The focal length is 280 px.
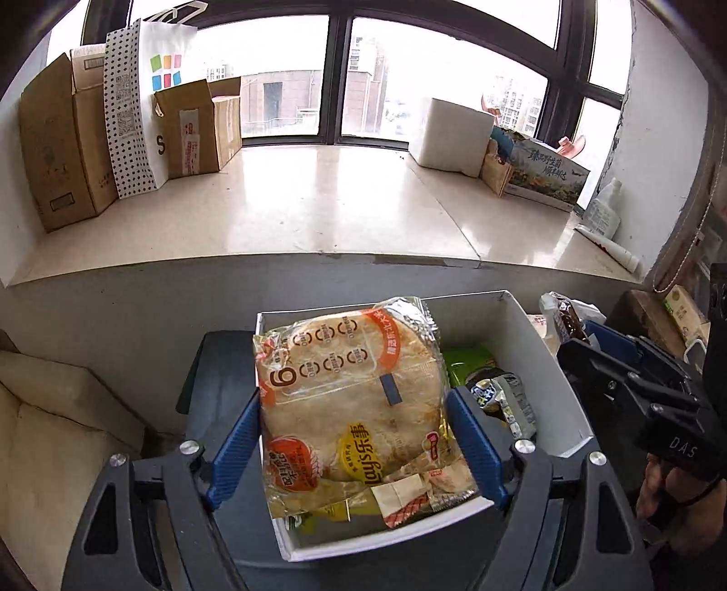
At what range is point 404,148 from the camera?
703mm

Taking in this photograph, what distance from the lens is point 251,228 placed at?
0.329 m

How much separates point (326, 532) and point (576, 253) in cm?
61.2

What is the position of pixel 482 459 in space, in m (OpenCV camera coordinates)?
(0.041, 0.048, 0.077)

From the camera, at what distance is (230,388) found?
317 mm

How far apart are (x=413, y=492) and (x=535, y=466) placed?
0.164 meters

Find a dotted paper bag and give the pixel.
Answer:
[136, 105]

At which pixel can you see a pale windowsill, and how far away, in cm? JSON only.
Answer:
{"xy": [296, 205], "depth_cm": 38.1}

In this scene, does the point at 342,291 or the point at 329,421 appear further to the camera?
the point at 342,291

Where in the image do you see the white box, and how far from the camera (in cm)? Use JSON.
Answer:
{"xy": [564, 400], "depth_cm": 22.6}

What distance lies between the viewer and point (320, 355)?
11.3 centimetres

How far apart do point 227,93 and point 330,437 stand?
31.82 inches

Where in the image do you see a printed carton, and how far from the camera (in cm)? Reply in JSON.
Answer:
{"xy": [545, 177], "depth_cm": 53.3}

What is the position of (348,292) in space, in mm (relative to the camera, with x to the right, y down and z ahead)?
(-13, -28, 346)

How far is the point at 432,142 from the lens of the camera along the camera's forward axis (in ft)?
1.776

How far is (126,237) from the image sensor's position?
303mm

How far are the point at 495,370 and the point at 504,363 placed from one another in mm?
16

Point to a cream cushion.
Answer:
(55, 437)

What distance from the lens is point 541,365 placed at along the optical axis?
26.1 centimetres

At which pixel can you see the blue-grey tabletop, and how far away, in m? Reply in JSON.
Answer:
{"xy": [218, 387], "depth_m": 0.316}

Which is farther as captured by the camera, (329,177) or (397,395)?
(329,177)

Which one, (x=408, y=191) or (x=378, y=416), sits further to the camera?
(x=408, y=191)

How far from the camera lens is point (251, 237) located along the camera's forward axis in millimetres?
314
